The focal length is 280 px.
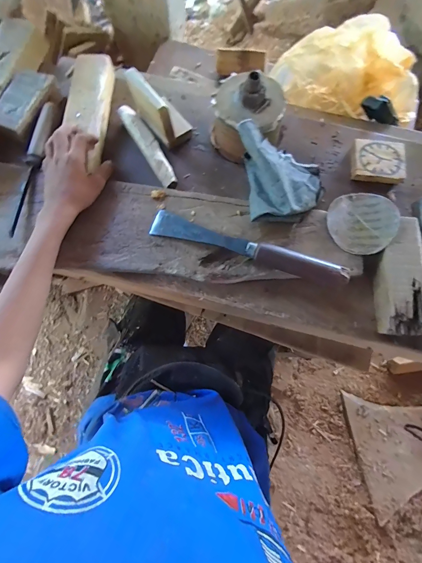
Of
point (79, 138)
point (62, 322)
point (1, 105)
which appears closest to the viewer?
point (79, 138)

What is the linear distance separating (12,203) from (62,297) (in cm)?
86.7

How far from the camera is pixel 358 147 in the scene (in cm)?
42.7

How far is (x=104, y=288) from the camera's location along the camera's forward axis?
3.816ft

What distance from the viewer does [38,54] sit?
477 mm

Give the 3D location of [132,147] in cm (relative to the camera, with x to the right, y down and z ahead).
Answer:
(-12.8, -22.0, 44.7)

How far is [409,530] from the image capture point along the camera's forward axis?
3.126 feet

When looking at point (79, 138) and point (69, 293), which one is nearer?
point (79, 138)

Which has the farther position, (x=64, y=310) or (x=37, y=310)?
(x=64, y=310)

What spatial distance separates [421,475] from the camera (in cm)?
97.0

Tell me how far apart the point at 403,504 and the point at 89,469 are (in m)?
1.203

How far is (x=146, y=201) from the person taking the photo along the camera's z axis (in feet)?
1.315

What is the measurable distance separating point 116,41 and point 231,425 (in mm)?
898

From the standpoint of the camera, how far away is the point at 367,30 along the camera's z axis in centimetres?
45.7

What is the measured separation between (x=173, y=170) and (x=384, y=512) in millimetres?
1235

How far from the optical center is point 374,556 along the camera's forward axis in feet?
2.978

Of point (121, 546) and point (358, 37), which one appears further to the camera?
point (358, 37)

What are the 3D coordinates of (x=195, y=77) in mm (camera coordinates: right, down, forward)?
(-35, -449, 601)

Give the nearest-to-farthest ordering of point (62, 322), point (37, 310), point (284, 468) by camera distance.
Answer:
point (37, 310), point (284, 468), point (62, 322)

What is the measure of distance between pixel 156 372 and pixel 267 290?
0.666 feet

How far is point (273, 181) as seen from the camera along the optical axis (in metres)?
0.367

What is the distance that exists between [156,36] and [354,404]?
50.49 inches

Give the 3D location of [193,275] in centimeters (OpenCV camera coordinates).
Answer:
(-2.4, -0.9, 37.9)
